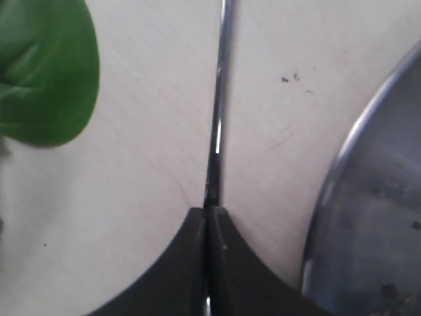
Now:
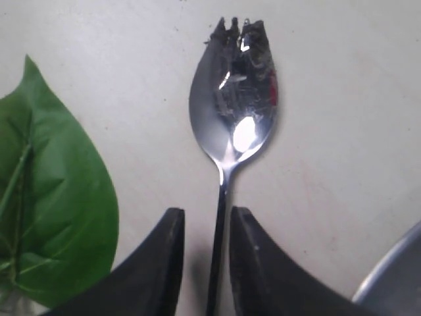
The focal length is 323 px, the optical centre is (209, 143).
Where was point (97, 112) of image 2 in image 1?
out of view
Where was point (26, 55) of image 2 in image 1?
out of view
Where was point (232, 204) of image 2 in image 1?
[235, 17]
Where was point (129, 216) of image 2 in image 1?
[110, 36]
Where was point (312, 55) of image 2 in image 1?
out of view
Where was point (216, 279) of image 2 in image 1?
[220, 102]
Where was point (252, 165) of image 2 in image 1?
out of view
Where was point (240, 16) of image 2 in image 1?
out of view
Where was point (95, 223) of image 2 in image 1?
[67, 43]
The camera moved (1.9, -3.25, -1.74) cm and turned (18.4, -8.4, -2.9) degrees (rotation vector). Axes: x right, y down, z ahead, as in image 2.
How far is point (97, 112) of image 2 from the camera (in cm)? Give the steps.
In image 1: out of view, so can't triangulate
Depth by eye ≈ 15.5 cm
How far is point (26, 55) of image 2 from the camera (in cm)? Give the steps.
In image 1: out of view, so can't triangulate
Depth by eye ≈ 16.1 cm
